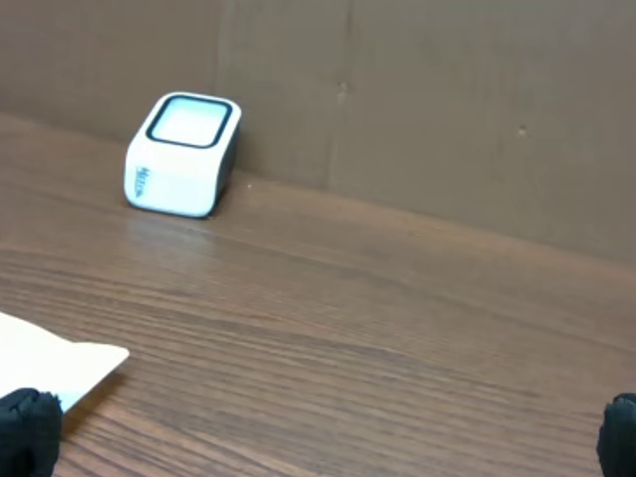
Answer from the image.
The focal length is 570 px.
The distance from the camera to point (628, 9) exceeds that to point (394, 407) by 130 mm.
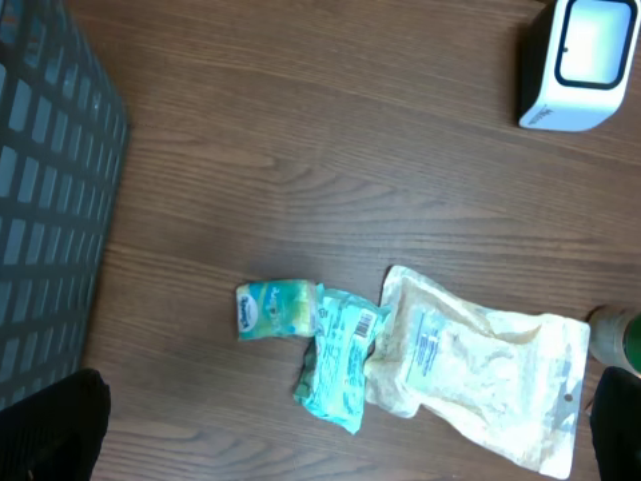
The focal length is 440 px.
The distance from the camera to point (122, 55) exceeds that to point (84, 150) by 119 mm.
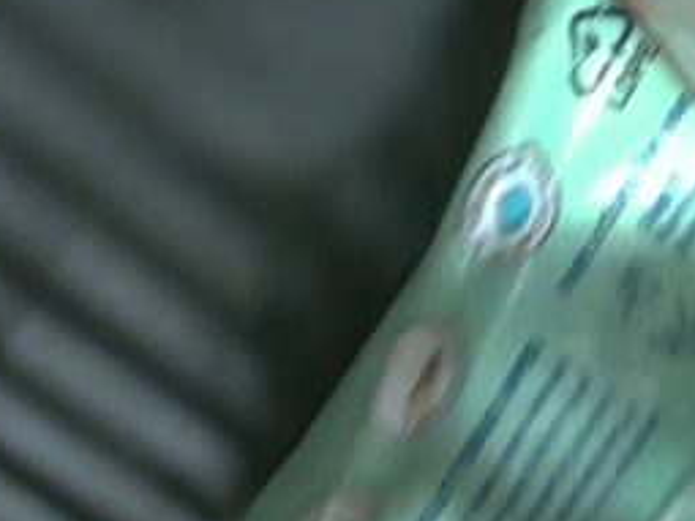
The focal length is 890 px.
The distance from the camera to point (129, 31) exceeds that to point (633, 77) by 37 mm.
